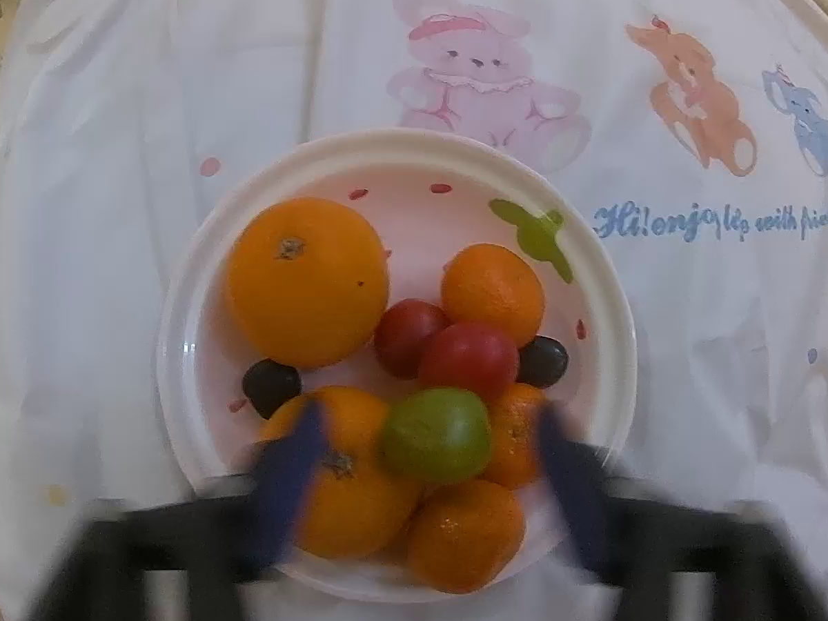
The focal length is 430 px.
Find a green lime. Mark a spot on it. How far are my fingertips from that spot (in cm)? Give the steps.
Where the fingertips would meet: at (427, 409), depth: about 13.1 cm
Green lime: at (436, 435), depth: about 11.2 cm
Forward = object depth - fingertip depth = 11.2 - 13.1 = -1.9 cm
Right of the fingertips: about 0.3 cm
Down from the fingertips: about 0.3 cm
Total distance = sqrt(forward^2 + right^2 + down^2) = sqrt((-1.9)^2 + 0.3^2 + 0.3^2) = 1.9 cm
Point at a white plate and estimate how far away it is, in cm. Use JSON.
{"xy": [605, 297], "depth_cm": 17.7}
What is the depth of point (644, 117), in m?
0.221
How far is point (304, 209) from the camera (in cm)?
14.1
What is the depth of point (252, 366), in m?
0.158
